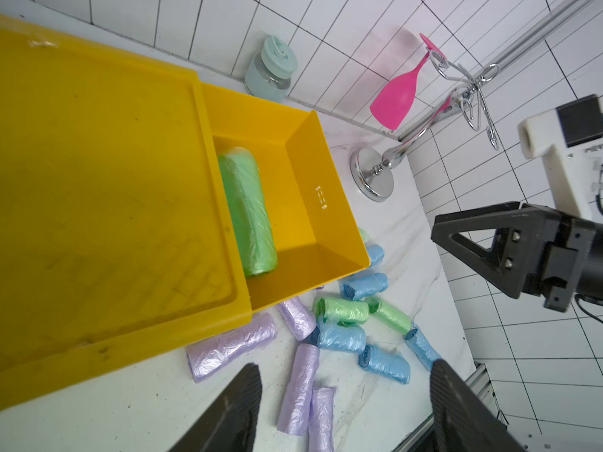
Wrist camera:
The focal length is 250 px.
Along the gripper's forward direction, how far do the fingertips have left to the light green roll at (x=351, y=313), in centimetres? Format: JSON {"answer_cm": 28.9}
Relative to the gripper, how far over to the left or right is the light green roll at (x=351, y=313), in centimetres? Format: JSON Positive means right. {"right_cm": 2.2}
